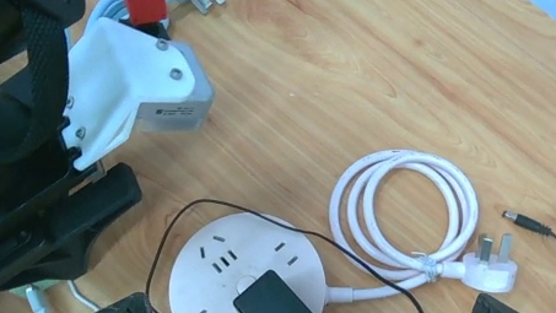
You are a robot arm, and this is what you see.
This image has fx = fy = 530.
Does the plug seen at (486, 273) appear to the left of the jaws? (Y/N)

N

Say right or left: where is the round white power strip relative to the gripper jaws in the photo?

left

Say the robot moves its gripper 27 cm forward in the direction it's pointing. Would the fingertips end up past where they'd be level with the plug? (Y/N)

Y

